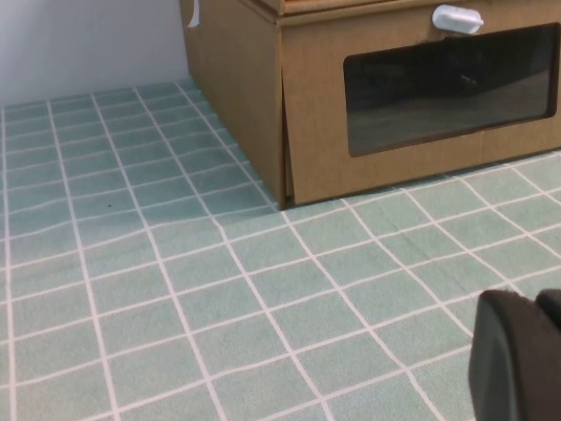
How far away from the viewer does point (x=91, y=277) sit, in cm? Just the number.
42.7

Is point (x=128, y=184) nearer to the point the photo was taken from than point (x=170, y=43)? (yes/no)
yes

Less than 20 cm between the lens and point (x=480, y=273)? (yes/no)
no

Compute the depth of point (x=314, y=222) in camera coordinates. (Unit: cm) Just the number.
46.5

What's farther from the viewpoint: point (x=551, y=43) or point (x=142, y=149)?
point (x=142, y=149)

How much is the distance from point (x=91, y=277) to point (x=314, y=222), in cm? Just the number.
15.9

